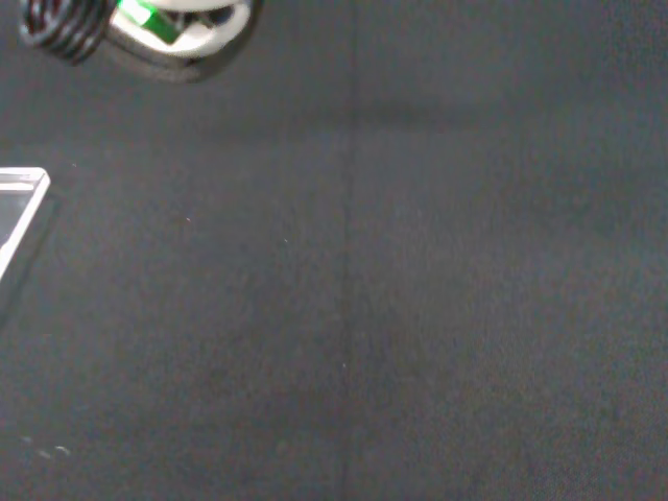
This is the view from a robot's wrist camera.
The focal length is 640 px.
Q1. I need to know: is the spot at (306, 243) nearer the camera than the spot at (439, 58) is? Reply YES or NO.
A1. YES

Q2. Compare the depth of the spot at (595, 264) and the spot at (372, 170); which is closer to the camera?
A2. the spot at (595, 264)

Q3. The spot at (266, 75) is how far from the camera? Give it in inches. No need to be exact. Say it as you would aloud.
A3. fourteen inches

